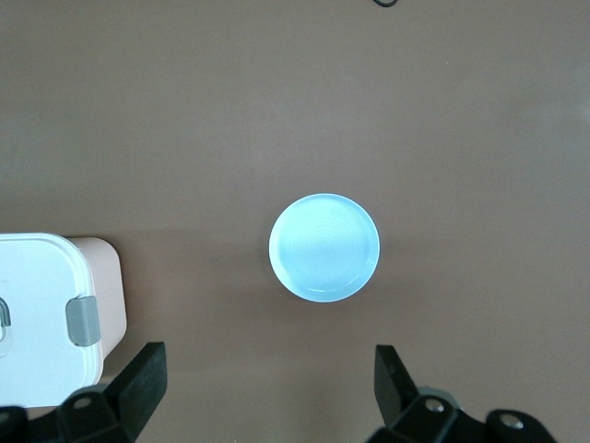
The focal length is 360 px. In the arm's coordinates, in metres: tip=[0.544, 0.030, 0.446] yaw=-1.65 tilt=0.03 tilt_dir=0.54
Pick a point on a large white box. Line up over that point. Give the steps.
Large white box: pixel (62, 305)
Where the gripper would land: (293, 235)
Gap right in the image ≈ -0.302 m
Gap up in the image ≈ -0.070 m
Image right, in the arm's axes = (cos(yaw), sin(yaw)) = (cos(-1.65), sin(-1.65)) = (-0.079, -0.997)
Image up, in the arm's axes = (-sin(yaw), cos(yaw)) = (0.997, -0.079)
Move = gap right * image right + gap up * image up = -0.302 * (-0.079, -0.997) + (-0.070) * (0.997, -0.079) = (-0.046, 0.307) m
Target = tip + move = (0.544, 0.030) + (-0.046, 0.307) = (0.498, 0.337) m
Distance to move = sqrt((-0.046)^2 + 0.307^2) = 0.310 m
Lined up already (within 0.02 m)? 0.310 >= 0.02, so no
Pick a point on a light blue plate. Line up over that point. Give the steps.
Light blue plate: pixel (324, 237)
Where the gripper would land: (293, 235)
Gap right in the image ≈ 0.053 m
Gap up in the image ≈ -0.005 m
Image right, in the arm's axes = (cos(yaw), sin(yaw)) = (cos(-1.65), sin(-1.65)) = (-0.079, -0.997)
Image up, in the arm's axes = (-sin(yaw), cos(yaw)) = (0.997, -0.079)
Move = gap right * image right + gap up * image up = 0.053 * (-0.079, -0.997) + (-0.005) * (0.997, -0.079) = (-0.009, -0.052) m
Target = tip + move = (0.544, 0.030) + (-0.009, -0.052) = (0.535, -0.022) m
Distance to move = sqrt((-0.009)^2 + (-0.052)^2) = 0.053 m
Lined up already (within 0.02 m)? 0.053 >= 0.02, so no
